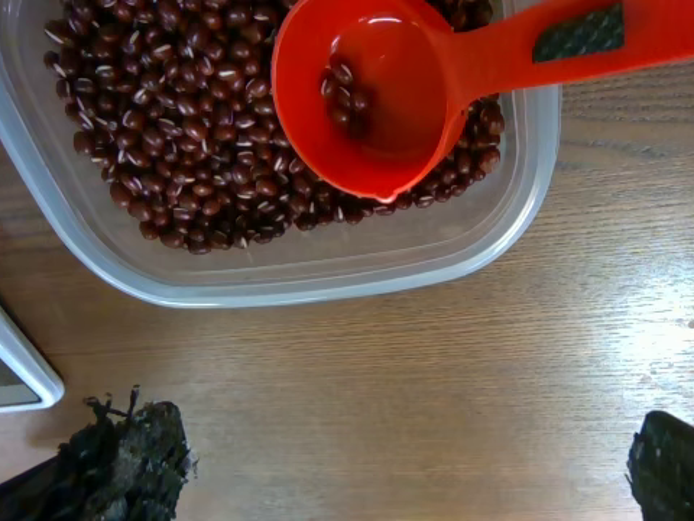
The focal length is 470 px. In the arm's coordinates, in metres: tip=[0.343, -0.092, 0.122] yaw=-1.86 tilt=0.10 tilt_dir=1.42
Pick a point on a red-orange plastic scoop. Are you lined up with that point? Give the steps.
Red-orange plastic scoop: pixel (427, 67)
Where the gripper would land: (435, 292)
Gap right in the picture ≈ -0.006 m
Gap up in the picture ≈ 0.064 m
Picture right, in the arm's axes = (cos(yaw), sin(yaw)) = (cos(-1.86), sin(-1.86)) = (-0.285, -0.958)
Picture up, in the arm's axes = (-sin(yaw), cos(yaw)) = (0.958, -0.285)
Move = gap right * picture right + gap up * picture up = -0.006 * (-0.285, -0.958) + 0.064 * (0.958, -0.285) = (0.063, -0.012) m
New position = tip + move = (0.343, -0.092) + (0.063, -0.012) = (0.406, -0.104) m
Length of the move = sqrt(0.063^2 + (-0.012)^2) = 0.064 m
Lined up (within 0.02 m)? 0.064 >= 0.02, so no
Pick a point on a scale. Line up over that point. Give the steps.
Scale: pixel (9, 382)
Where the gripper would land: (435, 292)
Gap right in the picture ≈ -0.253 m
Gap up in the picture ≈ -0.112 m
Picture right, in the arm's axes = (cos(yaw), sin(yaw)) = (cos(-1.86), sin(-1.86)) = (-0.285, -0.958)
Picture up, in the arm's axes = (-sin(yaw), cos(yaw)) = (0.958, -0.285)
Move = gap right * picture right + gap up * picture up = -0.253 * (-0.285, -0.958) + (-0.112) * (0.958, -0.285) = (-0.035, 0.274) m
New position = tip + move = (0.343, -0.092) + (-0.035, 0.274) = (0.308, 0.182) m
Length of the move = sqrt((-0.035)^2 + 0.274^2) = 0.276 m
Already lined up (within 0.02 m)? 0.276 >= 0.02, so no
